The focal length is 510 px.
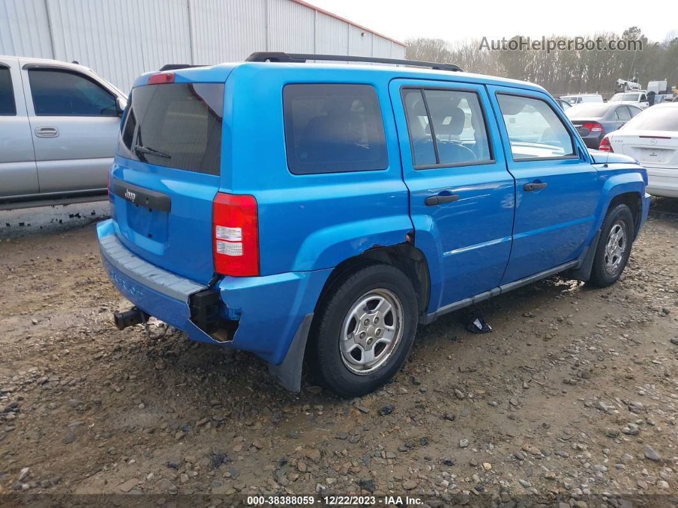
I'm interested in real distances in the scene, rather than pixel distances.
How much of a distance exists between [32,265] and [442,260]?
168 inches

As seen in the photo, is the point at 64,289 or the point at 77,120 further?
the point at 77,120

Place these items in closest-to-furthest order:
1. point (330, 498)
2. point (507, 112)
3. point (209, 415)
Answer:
1. point (330, 498)
2. point (209, 415)
3. point (507, 112)

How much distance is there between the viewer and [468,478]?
2492 millimetres

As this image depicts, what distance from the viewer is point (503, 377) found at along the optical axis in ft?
11.2

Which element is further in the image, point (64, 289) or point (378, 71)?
point (64, 289)

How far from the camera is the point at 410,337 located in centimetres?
328

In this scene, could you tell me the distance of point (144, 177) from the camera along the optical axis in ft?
9.69

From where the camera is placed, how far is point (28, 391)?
3064 mm

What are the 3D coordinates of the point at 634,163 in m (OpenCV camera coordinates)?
(2.88, -0.88, 4.95)

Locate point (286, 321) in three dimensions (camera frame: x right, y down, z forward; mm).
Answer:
(-266, 347, 2596)

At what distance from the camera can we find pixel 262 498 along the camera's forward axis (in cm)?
234

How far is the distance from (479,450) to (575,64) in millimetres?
55906

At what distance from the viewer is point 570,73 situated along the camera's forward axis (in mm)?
50969

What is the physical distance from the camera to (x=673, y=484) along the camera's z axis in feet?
8.18

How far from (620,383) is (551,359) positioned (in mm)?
459

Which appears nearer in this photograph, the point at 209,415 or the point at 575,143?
the point at 209,415

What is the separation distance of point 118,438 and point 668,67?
2357 inches

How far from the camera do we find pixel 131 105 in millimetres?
3293

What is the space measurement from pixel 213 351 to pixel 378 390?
121 centimetres

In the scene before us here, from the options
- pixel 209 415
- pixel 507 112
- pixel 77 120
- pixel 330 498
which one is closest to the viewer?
pixel 330 498

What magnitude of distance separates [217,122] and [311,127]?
49cm

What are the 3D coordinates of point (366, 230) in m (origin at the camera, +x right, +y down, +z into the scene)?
(0.15, -0.13, 2.78)
